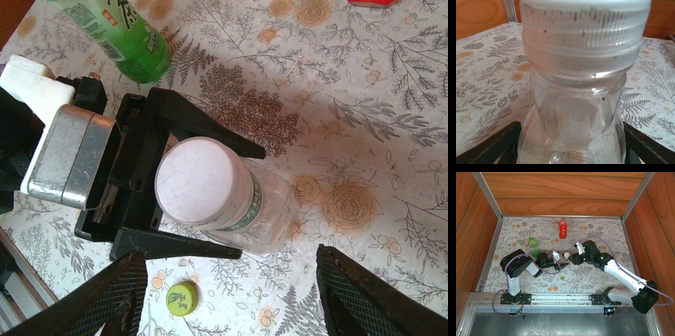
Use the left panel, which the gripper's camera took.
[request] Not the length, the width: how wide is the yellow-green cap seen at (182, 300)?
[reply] 0.032 metres or so.
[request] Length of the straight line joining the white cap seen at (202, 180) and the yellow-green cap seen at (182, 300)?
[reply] Looks like 0.189 metres.
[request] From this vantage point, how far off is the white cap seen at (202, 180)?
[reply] It's roughly 0.114 metres from the lens.
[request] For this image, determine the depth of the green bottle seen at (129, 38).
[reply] That's 0.291 metres.
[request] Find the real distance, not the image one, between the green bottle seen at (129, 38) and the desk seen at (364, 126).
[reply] approx 0.257 metres
